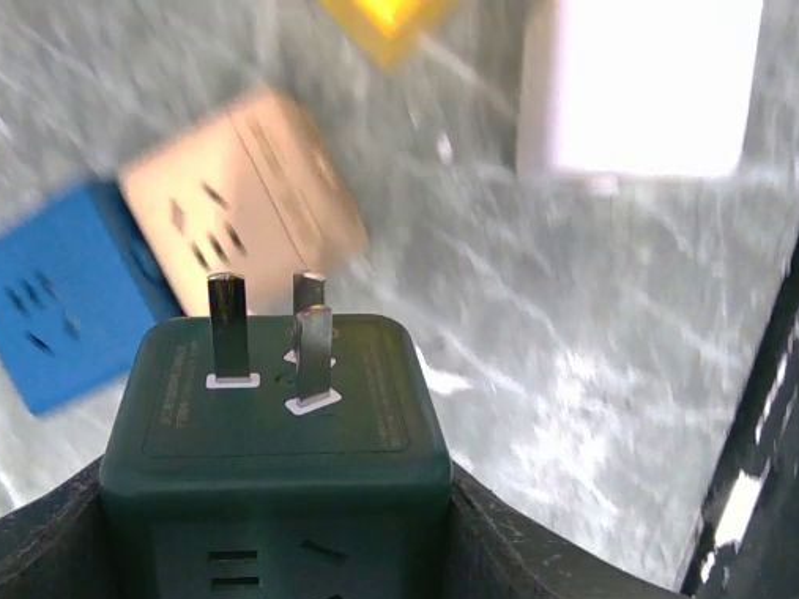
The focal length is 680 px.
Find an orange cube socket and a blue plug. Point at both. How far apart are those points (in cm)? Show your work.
Orange cube socket: pixel (391, 35), depth ~ 20.1 cm
Blue plug: pixel (62, 284), depth ~ 20.9 cm
Difference in the image plane ~ 12.4 cm
Depth difference = 20.9 - 20.1 = 0.8 cm
Distance = sqrt(difference in the image plane**2 + depth difference**2) = sqrt(12.4**2 + 0.8**2) = 12.4 cm
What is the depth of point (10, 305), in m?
0.213
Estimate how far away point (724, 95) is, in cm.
18.9
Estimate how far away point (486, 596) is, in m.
0.097
